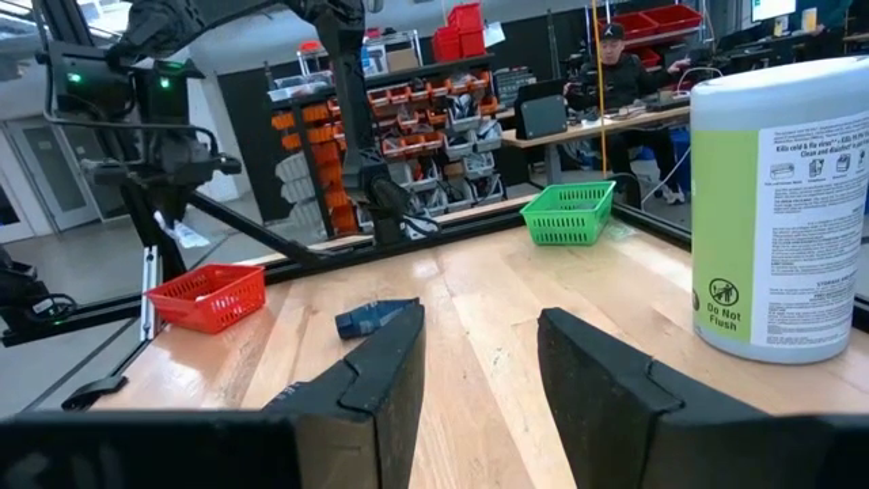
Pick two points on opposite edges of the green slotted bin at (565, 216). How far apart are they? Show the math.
True size ~ 13.6 cm
Opposite edges: (520, 213), (610, 213)
Apparent size = 610 - 520 = 90 px
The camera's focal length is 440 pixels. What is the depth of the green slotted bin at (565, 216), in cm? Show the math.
Depth = focal length * true size / apparent size = 440 * 13.6 / 90 = 66.5 cm
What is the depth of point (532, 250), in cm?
65.4
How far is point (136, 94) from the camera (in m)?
0.534
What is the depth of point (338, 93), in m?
0.690
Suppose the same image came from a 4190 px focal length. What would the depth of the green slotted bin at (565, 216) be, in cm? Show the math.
Depth = focal length * true size / apparent size = 4190 * 13.6 / 90 = 633.2 cm
